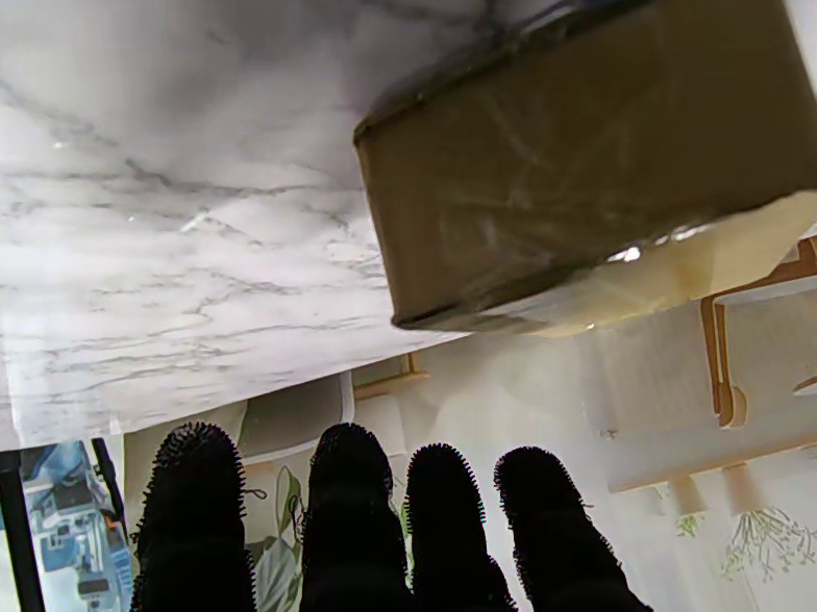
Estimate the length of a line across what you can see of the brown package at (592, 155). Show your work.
True size: about 8.1 cm
Opposite edges: (375, 229), (810, 82)
Apparent size = sqrt((810 - 375)^2 + (229 - 82)^2) = 459 px
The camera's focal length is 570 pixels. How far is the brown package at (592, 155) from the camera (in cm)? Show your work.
Distance from the camera = focal length * true size / apparent size = 570 * 8.1 / 459 = 10.1 cm
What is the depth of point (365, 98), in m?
0.113
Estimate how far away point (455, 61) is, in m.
0.108
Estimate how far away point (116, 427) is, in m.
0.555
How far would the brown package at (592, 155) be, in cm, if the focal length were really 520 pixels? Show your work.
Distance from the camera = focal length * true size / apparent size = 520 * 8.1 / 459 = 9.2 cm
